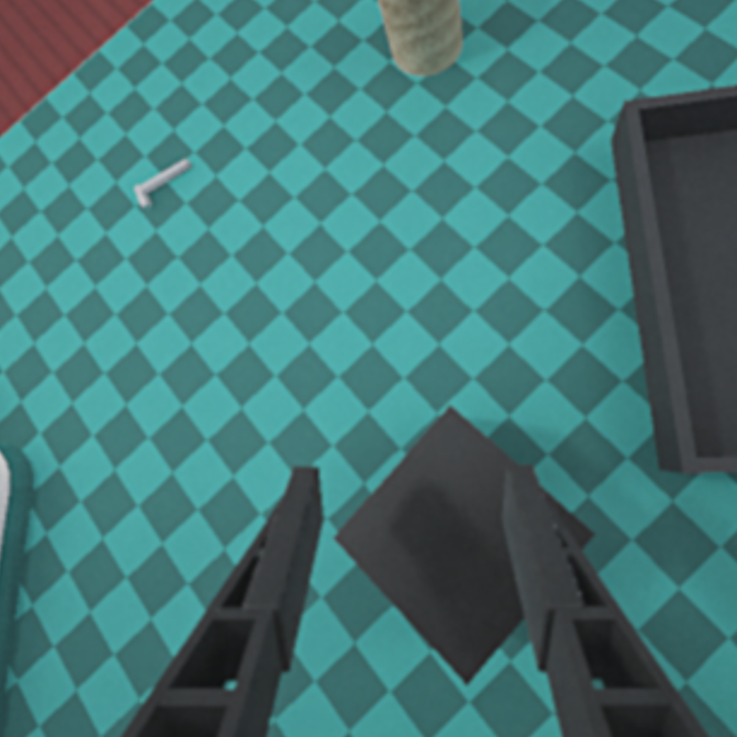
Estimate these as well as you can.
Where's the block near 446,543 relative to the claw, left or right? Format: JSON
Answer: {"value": "right"}
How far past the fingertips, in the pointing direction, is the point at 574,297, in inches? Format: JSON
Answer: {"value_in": 4.3}
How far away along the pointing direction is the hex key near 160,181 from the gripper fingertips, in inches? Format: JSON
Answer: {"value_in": 7.4}
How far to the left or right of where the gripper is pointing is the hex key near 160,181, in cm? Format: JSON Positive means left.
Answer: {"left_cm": 14.6}
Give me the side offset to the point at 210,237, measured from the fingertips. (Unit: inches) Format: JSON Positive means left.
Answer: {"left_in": 4.4}
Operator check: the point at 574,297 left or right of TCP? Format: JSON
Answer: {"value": "right"}
